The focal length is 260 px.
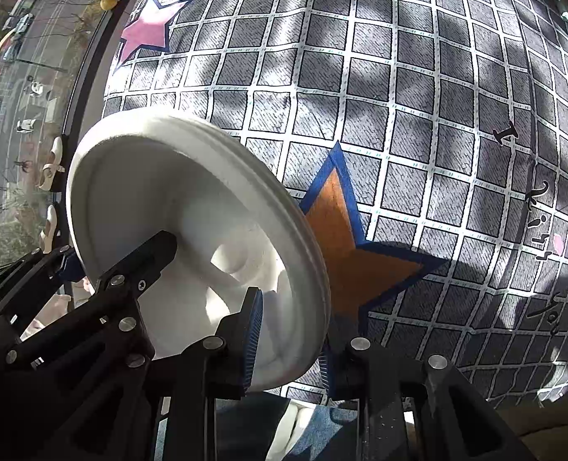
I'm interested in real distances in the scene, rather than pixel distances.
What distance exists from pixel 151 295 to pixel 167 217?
0.171 ft

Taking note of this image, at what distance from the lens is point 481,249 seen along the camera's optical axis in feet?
0.57

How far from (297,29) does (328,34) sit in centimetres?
2.8

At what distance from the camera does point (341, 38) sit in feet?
0.57

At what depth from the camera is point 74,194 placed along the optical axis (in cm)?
10.1

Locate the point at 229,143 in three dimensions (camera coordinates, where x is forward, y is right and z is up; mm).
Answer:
(81, -18, 29)

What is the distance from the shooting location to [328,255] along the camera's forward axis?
20.8 cm

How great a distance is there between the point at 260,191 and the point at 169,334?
11.9 cm

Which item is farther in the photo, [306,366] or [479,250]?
[479,250]

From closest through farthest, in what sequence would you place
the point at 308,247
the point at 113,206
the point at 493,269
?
1. the point at 308,247
2. the point at 113,206
3. the point at 493,269

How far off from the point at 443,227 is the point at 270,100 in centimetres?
18.1

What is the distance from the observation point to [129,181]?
0.11m

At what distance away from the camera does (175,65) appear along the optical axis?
21.3 centimetres

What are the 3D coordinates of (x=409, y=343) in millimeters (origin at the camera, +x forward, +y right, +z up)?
(203, 118, -107)

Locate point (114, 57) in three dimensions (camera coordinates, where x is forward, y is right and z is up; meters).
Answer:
(0.221, -0.224, 0.227)

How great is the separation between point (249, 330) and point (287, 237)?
37 millimetres

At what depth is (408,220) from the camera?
0.19 m

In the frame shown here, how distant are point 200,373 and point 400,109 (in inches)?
8.39

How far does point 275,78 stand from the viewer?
0.634 feet

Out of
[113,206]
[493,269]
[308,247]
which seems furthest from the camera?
[493,269]

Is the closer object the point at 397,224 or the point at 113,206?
the point at 113,206

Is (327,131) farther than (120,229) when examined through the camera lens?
Yes

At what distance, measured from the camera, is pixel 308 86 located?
0.612 feet
